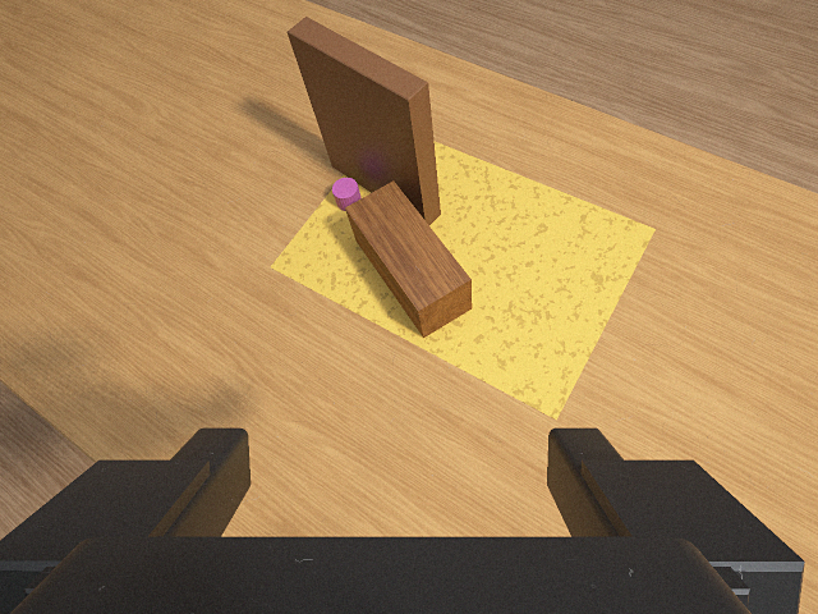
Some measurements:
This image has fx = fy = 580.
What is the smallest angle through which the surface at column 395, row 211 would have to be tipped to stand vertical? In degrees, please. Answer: 90
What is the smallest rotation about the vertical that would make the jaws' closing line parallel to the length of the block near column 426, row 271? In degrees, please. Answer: 58
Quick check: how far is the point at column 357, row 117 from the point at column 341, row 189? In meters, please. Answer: 0.09
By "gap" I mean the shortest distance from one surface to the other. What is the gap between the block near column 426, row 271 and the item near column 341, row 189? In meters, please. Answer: 0.03
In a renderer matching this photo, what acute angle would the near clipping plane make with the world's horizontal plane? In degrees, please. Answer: 27
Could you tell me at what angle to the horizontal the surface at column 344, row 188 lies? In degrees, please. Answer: 0
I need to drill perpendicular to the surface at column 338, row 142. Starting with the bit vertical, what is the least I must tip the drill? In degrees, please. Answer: 90
